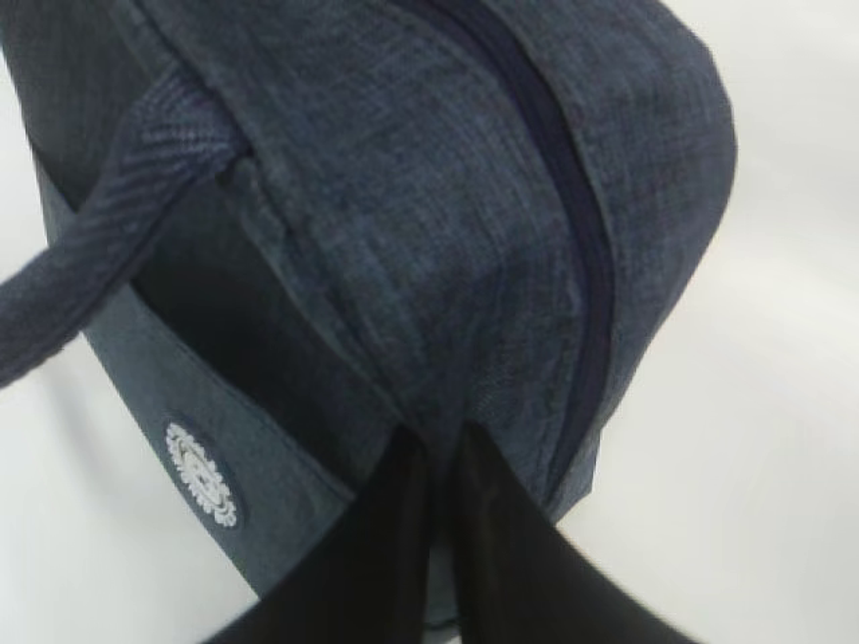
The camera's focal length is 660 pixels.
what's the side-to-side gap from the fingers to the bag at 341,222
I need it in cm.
1.6 to the left

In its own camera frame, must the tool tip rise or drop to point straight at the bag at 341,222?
up

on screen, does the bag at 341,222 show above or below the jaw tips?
above

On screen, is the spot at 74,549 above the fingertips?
no

